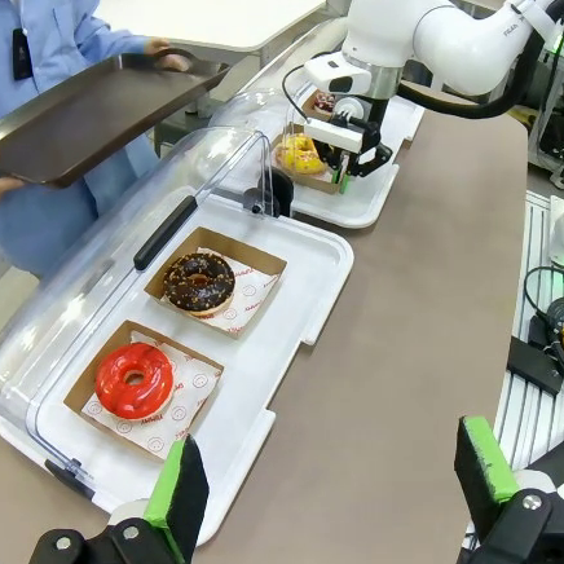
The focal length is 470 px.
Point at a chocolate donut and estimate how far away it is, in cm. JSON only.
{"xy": [201, 281], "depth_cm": 58.9}
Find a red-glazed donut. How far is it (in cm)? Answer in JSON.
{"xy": [135, 378], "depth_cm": 50.9}
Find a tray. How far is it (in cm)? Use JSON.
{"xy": [71, 127], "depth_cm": 53.0}
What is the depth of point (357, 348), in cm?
57.9
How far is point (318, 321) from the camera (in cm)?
56.7
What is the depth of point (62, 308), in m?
0.375
